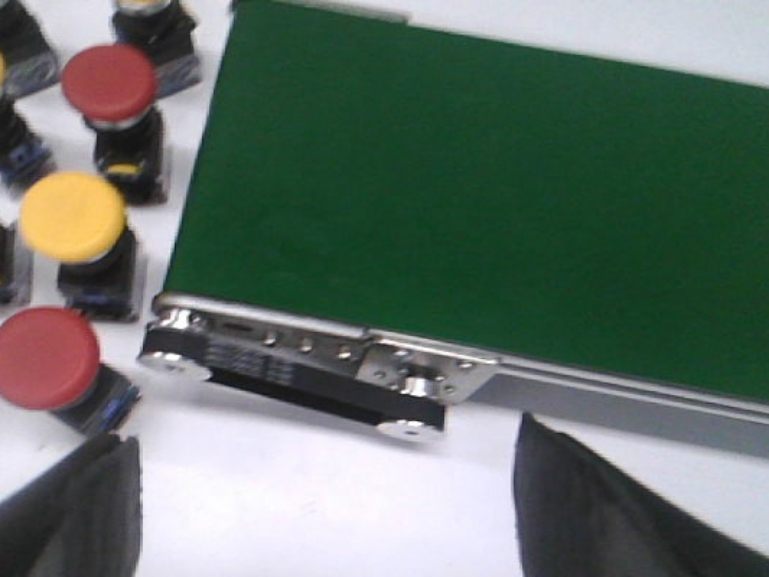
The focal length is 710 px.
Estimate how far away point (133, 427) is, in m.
0.312
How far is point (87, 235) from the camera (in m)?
0.262
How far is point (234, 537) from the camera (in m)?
0.299
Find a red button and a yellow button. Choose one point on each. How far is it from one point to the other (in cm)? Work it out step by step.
Red button: pixel (44, 352), depth ≈ 24.6 cm
Yellow button: pixel (72, 212), depth ≈ 26.4 cm
Offset in the image plane ≈ 5.1 cm
Depth offset = 26.4 - 24.6 = 1.8 cm
Distance = sqrt(offset in the image plane^2 + depth offset^2) = sqrt(5.1^2 + 1.8^2) = 5.4 cm
